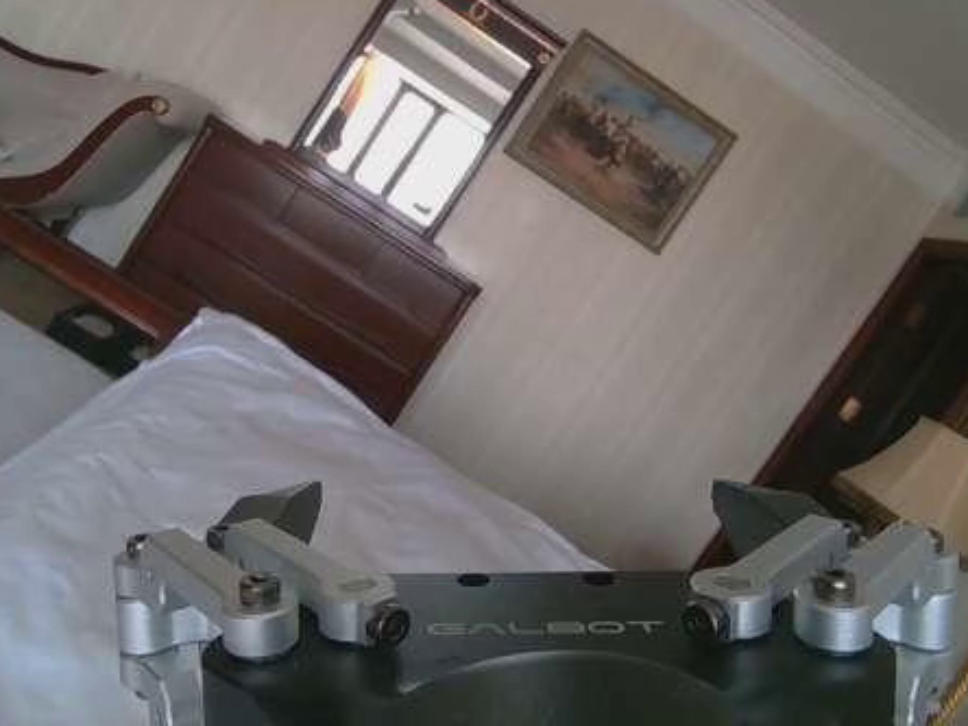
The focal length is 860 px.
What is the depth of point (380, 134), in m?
3.460
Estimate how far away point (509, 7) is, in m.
3.405
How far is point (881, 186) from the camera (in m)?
3.685
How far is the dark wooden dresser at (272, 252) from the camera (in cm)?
304.9
